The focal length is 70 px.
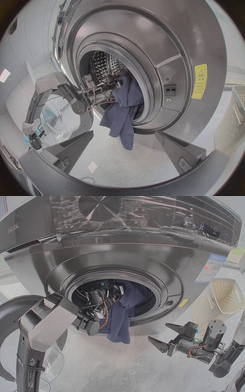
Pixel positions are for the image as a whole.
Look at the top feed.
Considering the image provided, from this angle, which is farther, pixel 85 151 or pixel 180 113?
pixel 85 151

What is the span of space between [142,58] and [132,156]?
55.7 centimetres

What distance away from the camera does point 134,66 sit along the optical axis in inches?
4.12

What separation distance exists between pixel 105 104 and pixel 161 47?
0.346 metres

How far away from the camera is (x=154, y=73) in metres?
0.099

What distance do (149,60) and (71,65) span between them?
324 mm

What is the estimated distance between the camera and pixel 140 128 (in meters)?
0.250

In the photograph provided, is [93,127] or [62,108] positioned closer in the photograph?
[62,108]

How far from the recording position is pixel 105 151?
0.472 m

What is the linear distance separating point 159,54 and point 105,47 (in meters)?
0.096

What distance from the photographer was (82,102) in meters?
0.209

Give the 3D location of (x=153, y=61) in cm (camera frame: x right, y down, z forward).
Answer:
(4.6, -5.5, 8.8)

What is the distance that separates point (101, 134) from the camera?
2.160 ft

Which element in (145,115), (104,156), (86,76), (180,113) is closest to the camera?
(180,113)

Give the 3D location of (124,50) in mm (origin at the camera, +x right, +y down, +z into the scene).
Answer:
(2, -79, 97)

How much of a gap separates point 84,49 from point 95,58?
0.108 meters

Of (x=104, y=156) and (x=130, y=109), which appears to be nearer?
(x=130, y=109)

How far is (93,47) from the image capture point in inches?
4.66

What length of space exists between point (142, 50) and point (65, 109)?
417 millimetres

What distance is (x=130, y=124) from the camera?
245mm

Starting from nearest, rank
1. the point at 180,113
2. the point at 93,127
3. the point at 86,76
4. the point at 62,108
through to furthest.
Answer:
1. the point at 180,113
2. the point at 86,76
3. the point at 62,108
4. the point at 93,127

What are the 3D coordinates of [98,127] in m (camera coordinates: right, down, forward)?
(-0.315, 0.381, 0.769)

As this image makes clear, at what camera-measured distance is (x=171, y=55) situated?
6.6cm
